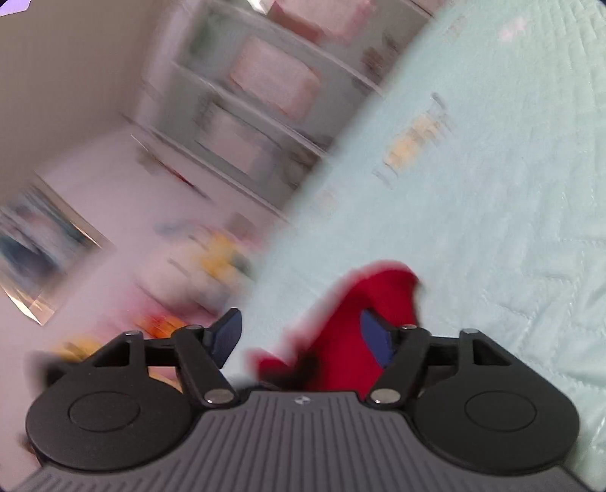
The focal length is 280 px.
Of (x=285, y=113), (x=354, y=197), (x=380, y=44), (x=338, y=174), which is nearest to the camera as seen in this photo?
(x=354, y=197)

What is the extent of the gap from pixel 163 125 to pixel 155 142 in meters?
0.186

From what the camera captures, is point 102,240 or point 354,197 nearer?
point 354,197

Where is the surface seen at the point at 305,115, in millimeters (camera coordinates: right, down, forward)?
(1, -1011, 1980)

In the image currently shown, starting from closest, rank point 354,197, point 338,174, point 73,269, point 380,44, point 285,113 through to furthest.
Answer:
point 354,197, point 338,174, point 73,269, point 380,44, point 285,113

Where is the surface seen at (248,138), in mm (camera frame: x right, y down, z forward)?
(-472, -924, 2197)

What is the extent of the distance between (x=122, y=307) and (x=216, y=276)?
1.806ft

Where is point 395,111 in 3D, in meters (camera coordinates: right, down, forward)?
(0.153, -0.231, 0.417)

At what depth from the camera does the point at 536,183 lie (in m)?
0.083

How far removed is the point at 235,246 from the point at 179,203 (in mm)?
1005

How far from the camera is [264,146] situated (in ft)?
7.240

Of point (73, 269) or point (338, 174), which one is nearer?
point (338, 174)

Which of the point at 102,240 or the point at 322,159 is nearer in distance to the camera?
the point at 102,240

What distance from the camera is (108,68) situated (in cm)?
158.3

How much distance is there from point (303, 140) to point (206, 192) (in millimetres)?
915

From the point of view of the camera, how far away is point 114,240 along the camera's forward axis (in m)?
1.535

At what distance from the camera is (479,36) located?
0.705ft

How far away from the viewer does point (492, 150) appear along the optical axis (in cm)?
12.2

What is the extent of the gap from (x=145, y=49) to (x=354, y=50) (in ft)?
6.086

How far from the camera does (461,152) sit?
154 mm

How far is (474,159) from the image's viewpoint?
13.6cm

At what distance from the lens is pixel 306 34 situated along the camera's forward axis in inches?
62.25

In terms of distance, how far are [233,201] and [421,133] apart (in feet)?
7.492
